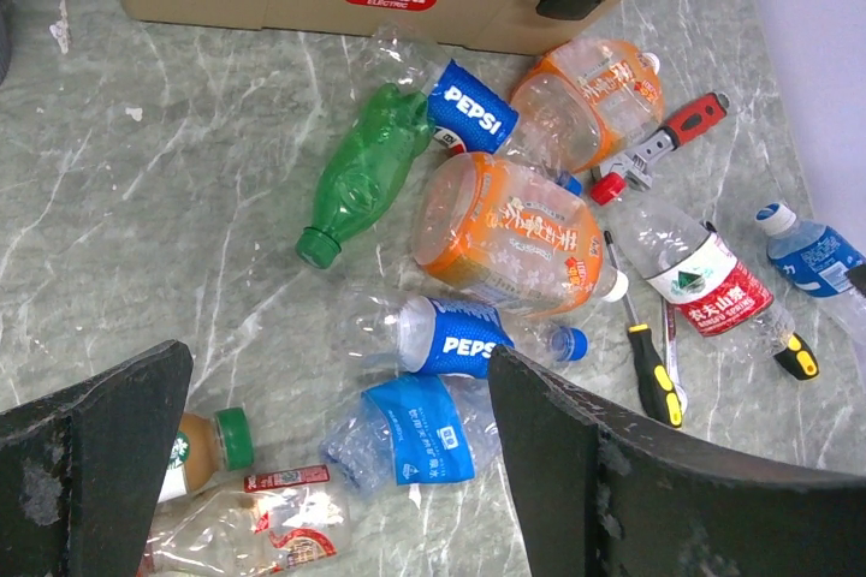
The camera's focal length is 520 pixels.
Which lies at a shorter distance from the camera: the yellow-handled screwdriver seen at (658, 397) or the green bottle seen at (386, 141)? green bottle
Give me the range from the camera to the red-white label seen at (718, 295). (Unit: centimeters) 47.3
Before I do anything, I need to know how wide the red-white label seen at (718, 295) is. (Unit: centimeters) 7.8
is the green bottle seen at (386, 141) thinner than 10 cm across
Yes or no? Yes
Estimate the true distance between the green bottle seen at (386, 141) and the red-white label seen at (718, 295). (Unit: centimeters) 34.0
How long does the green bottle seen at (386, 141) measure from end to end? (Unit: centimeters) 16.1
